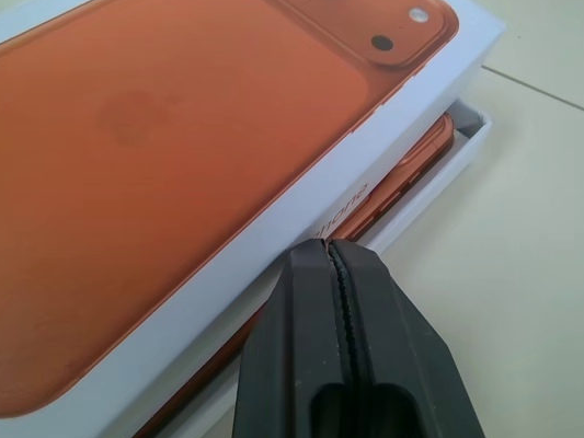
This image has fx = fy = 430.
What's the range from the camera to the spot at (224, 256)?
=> 3.4 inches
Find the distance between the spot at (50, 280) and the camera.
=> 3.2 inches
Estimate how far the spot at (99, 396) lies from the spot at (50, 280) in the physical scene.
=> 0.9 inches
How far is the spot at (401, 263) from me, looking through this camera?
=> 5.4 inches
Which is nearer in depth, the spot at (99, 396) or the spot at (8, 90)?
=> The spot at (99, 396)
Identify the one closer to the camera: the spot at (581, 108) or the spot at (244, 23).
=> The spot at (244, 23)
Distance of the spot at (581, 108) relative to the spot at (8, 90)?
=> 8.1 inches
